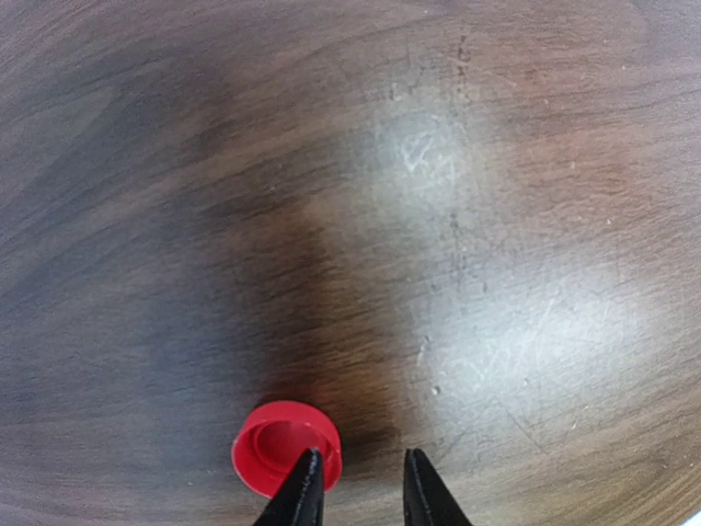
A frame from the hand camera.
i need the depth for pixel (630, 392)
(in m) Number only.
0.107
How far away from the viewer does pixel (119, 132) sit? (in m) Number only.
0.088
What's the distance between pixel (298, 249) and pixel (222, 296)? (in m) Number only.
0.025
What distance is pixel (195, 500) from the camera at? (in m) Number only.
0.106
Give an estimate of the distance between pixel (119, 132) and pixel (195, 500). (in m) Number only.
0.125
How far does pixel (502, 392) sit from pixel (153, 112)? (in m) Number only.
0.133
depth of pixel (298, 249)
(in m) Number only.
0.095
How far away from the viewer does pixel (502, 392) sit? (in m) Number only.
0.104
